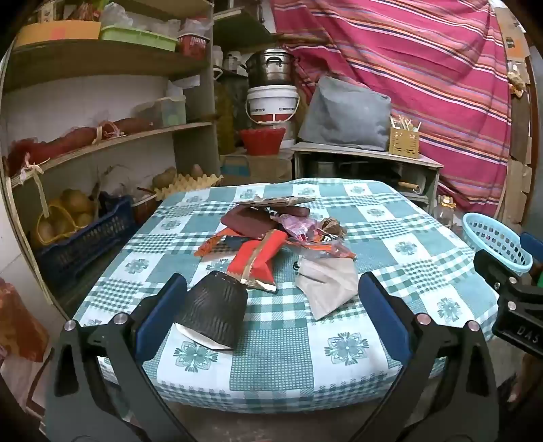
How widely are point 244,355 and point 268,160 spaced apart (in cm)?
80.6

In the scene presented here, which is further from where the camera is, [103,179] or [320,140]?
[320,140]

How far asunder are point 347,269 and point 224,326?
0.587ft

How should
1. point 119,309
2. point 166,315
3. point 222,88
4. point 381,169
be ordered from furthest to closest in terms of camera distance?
point 381,169 > point 222,88 > point 119,309 > point 166,315

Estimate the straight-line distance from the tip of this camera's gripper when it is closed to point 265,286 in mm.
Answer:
140

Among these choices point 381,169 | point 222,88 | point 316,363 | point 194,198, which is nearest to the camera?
point 316,363

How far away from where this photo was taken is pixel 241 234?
331mm

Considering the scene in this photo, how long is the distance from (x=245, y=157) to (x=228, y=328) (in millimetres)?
836

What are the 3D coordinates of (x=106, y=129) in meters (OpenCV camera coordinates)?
(-0.502, -0.264, 0.448)

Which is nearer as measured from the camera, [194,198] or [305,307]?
[305,307]

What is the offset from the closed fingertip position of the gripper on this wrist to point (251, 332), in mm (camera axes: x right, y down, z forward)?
(-22, 92, 76)

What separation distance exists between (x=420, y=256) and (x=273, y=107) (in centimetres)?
101.6

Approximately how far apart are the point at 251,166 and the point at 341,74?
31.72 inches

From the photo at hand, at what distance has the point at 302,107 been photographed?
1.126 meters

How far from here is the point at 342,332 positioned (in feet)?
0.641

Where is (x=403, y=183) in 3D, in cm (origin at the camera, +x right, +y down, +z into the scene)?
(60.6, -15.2, 82.3)

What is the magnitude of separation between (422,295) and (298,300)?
0.175 meters

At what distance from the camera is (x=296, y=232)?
12.42 inches

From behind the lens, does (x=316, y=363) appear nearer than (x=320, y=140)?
Yes

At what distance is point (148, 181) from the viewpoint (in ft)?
2.723

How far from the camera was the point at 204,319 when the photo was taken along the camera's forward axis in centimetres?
17.3

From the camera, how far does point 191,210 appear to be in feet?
1.648

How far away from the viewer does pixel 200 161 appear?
37.58 inches

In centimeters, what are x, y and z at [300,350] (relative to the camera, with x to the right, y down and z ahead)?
(3.0, 13.6, 18.2)

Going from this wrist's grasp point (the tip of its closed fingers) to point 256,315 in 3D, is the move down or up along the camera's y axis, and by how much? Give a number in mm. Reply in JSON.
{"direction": "down", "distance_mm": 81}

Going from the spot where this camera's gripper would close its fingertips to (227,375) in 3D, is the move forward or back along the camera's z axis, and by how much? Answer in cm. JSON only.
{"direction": "forward", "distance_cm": 2.6}

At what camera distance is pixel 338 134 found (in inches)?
38.32
